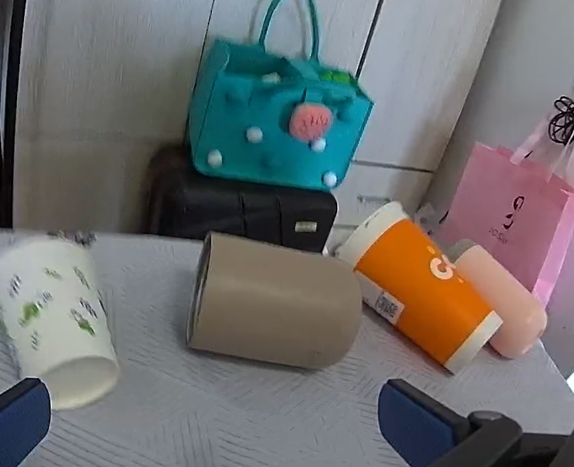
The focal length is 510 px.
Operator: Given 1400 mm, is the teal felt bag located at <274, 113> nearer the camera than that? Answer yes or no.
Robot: Yes
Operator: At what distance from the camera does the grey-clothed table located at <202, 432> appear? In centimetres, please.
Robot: About 27.5 cm
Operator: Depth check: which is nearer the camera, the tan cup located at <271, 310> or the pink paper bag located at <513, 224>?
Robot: The tan cup
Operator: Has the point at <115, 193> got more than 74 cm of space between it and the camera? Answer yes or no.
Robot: Yes
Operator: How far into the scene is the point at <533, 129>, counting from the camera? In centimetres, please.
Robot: About 105.9 cm
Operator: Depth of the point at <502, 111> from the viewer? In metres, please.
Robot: About 1.155 m
